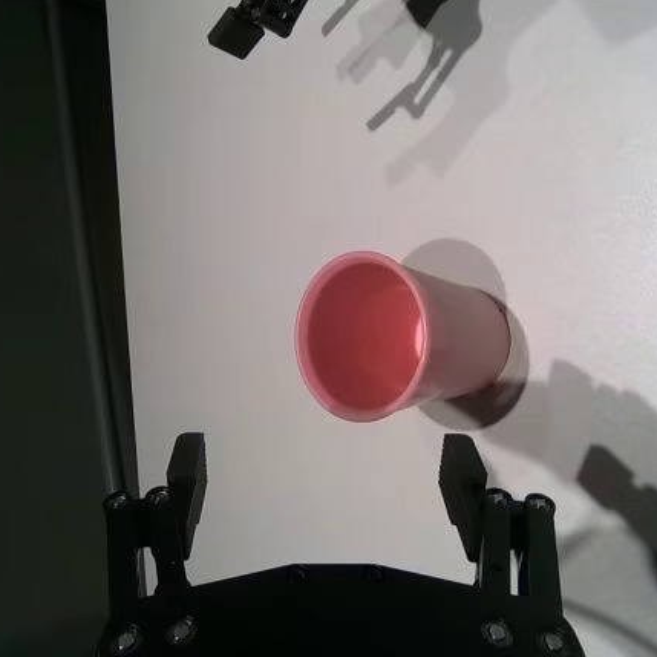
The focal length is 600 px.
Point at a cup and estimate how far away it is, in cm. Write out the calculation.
Location: (391, 336)
Endpoints: (298, 312), (491, 383)
Size in pixels = √((491 − 298)² + (383 − 312)²) = 206 px
Physical size ≈ 9.5 cm
Depth = focal length × physical size ÷ size in pixels = 600 × 9.5 ÷ 206 = 27.7 cm
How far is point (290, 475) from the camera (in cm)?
37.2
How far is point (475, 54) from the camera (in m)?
0.30
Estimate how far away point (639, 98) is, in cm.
24.7
